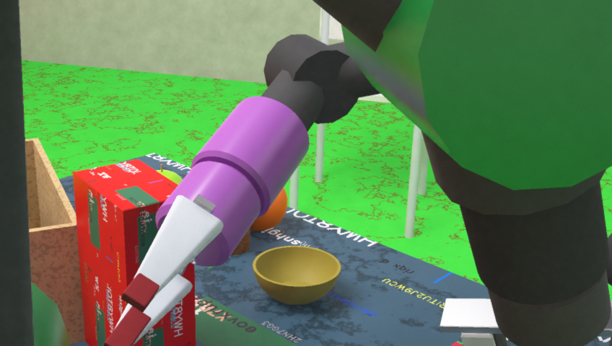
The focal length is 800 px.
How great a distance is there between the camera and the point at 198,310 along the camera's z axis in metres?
0.818

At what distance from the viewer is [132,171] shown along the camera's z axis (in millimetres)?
702

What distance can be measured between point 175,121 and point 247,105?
10.083ft

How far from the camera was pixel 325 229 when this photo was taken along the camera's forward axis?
3.320 ft

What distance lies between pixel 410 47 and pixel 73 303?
0.555m

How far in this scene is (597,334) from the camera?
1.305ft

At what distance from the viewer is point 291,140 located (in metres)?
0.581

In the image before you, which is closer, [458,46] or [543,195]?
[458,46]

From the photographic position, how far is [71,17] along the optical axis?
4.441m

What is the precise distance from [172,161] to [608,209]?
6.696 ft

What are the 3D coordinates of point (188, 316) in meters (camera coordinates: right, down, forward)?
(-0.102, 0.124, 0.695)

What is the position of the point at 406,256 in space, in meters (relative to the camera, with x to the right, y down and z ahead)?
(0.119, 0.098, 0.949)

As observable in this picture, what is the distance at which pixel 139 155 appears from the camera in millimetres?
3175

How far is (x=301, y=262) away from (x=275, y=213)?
0.352 feet

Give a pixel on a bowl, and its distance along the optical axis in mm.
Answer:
(296,272), 880 mm

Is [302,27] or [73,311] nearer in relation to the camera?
[73,311]

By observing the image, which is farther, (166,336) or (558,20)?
(166,336)

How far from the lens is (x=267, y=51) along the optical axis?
4239mm
